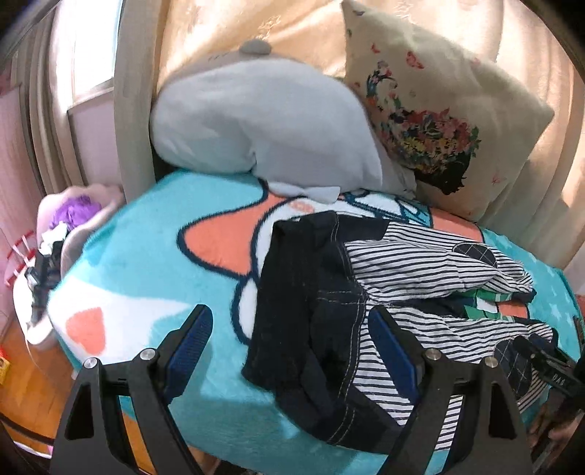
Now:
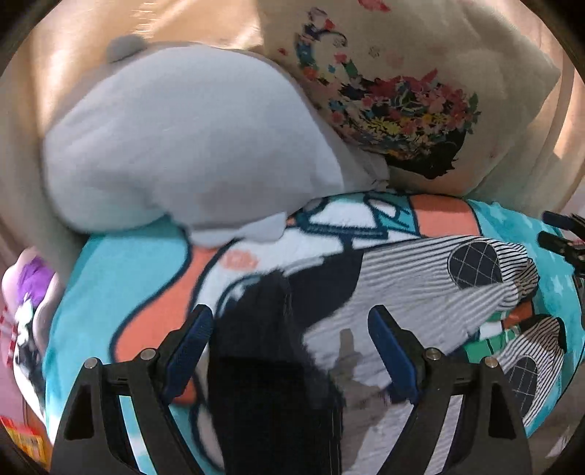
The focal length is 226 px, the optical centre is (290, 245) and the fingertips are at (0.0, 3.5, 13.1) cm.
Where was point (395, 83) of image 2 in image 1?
[423, 115]
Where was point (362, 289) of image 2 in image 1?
[387, 239]
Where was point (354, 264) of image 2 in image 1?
[383, 226]
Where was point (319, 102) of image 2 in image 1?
[375, 123]
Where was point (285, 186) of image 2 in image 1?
[344, 167]
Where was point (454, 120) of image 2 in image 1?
[461, 144]
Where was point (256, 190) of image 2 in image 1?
[324, 163]
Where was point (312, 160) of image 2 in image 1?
[364, 155]
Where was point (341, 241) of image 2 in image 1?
[375, 215]
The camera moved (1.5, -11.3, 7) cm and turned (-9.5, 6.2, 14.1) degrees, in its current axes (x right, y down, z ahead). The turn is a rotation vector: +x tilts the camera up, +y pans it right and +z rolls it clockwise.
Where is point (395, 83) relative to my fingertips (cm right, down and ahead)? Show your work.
In image 1: (423, 115)
Lens distortion: too large to triangulate
Depth by eye ≈ 14.1 cm
Right of the camera ≈ 9.1 cm
Down from the camera ≈ -13.9 cm
From the fingertips = (right, down, depth) - fingertips = (9.1, -13.9, 14.1) - (0.0, 3.5, 13.1) = (9.1, -17.4, 1.0) cm
Between the fingers? no
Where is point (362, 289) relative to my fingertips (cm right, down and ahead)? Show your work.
In image 1: (387, 239)
Lens distortion: small
With the camera's turn undone = (387, 239) rotated by (9.5, -6.2, -14.1) degrees = (353, 182)
Disparity in y = 182 - 289 = -107 px
Pixels from centre = 182 - 245 = -63 px
Depth = (focal length * move down - pixels from centre * move ahead) / disparity = (226 * (-11.3) - (-63) * 7) / (-107) = (-2553.8 - (-441)) / (-107) = -2112.8 / (-107) = 19.7 cm
Right of the camera ≈ 6.7 cm
Down from the camera ≈ 4.1 cm
From the fingertips = (right, down, depth) - fingertips = (6.7, 4.1, 19.7) - (0.0, 3.5, 13.1) = (6.7, 0.6, 6.6) cm
Between the fingers? no
